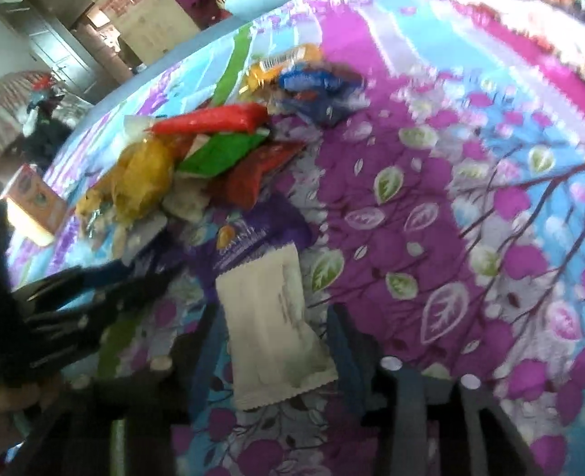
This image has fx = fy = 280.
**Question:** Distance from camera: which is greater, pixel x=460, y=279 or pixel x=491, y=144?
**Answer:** Of pixel x=460, y=279 and pixel x=491, y=144, the more distant from the viewpoint is pixel x=491, y=144.

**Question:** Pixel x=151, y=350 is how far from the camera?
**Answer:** From the lens, pixel x=151, y=350 is about 15.4 centimeters away.

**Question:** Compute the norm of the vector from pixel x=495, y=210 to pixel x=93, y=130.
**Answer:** Pixel x=495, y=210 and pixel x=93, y=130 sit about 101.3 centimeters from each other.

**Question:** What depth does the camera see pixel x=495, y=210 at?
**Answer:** In camera coordinates, pixel x=495, y=210 has a depth of 11.9 centimeters.

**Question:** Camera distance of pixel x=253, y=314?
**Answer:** The z-distance from the camera to pixel x=253, y=314 is 13.9 centimeters.

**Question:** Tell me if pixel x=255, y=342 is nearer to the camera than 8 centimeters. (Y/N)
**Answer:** N

